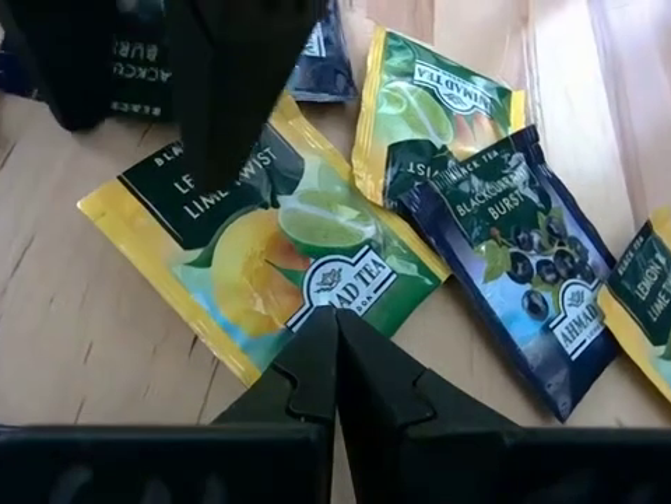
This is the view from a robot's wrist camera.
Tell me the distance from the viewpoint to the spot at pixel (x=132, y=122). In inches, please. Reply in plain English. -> From the viewpoint of this photo, the spot at pixel (x=132, y=122) is 5.0 inches away.
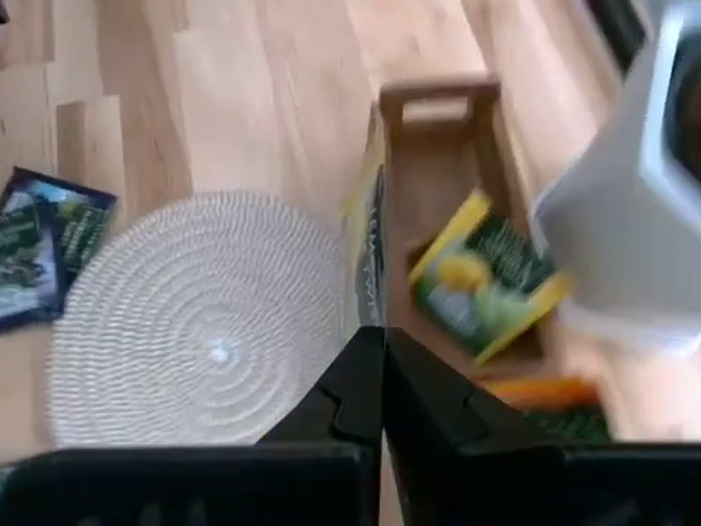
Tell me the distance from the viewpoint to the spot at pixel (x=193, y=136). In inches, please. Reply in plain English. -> From the viewpoint of this photo, the spot at pixel (x=193, y=136) is 12.7 inches away.
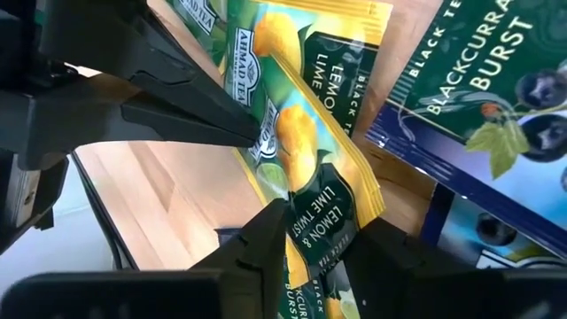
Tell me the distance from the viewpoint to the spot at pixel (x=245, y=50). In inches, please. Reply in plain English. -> From the viewpoint of this photo, the spot at pixel (x=245, y=50) is 4.7 inches away.
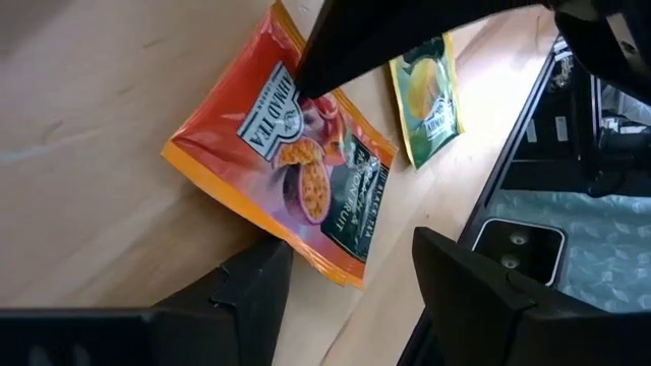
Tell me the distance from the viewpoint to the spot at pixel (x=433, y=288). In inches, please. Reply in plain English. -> From the viewpoint of this photo, the spot at pixel (x=433, y=288) is 3.5 inches away.
